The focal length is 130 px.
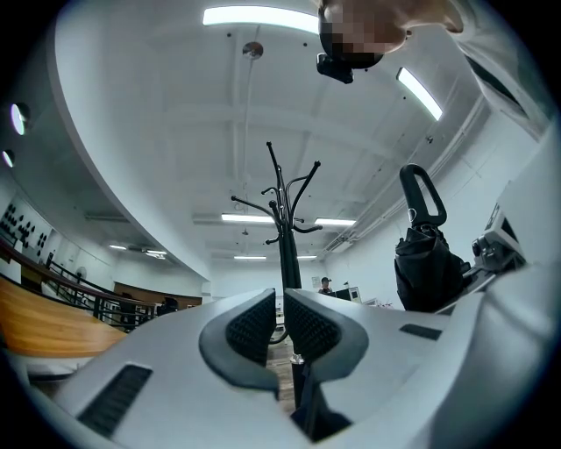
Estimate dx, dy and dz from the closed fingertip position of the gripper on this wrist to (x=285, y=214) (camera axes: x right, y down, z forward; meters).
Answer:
(0.012, -0.088, 0.359)

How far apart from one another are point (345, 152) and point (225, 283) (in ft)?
21.352

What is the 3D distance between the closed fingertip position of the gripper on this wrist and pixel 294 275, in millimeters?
277

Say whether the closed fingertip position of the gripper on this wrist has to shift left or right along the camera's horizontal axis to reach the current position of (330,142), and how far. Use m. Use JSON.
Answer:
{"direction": "right", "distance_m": 1.076}

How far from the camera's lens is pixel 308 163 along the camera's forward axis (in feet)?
9.583

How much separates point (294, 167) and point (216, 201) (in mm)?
2288

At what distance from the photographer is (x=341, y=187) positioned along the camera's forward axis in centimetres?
358.4

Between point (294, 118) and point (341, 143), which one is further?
point (341, 143)

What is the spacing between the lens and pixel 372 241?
4299 millimetres

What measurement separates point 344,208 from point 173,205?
5135 mm

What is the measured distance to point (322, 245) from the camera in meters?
6.104

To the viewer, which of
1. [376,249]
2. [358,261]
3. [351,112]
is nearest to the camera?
[351,112]

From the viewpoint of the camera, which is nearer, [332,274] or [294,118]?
[294,118]

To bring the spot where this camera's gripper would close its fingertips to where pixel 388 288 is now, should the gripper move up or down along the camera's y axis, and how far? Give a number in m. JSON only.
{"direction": "down", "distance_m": 2.091}

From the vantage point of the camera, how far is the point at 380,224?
402.2 centimetres

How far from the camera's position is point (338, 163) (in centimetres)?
294.9

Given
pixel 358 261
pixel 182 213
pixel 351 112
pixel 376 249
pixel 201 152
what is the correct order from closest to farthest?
pixel 351 112, pixel 201 152, pixel 182 213, pixel 376 249, pixel 358 261

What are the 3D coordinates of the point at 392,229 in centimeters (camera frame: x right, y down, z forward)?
(369.3, 17.3, 359.3)

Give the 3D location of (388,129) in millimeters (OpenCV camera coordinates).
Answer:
(2480, -2162, 2120)

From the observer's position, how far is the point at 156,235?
2059 mm

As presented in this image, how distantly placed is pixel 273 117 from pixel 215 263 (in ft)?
19.782

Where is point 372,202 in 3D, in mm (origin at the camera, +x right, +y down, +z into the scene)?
(2584, -615, 3255)

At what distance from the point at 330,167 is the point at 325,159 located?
0.298 meters

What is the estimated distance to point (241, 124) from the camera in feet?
6.674

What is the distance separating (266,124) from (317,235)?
4.399 meters

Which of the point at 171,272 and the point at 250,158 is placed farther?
the point at 171,272

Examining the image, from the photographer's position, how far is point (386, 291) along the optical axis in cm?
349.6
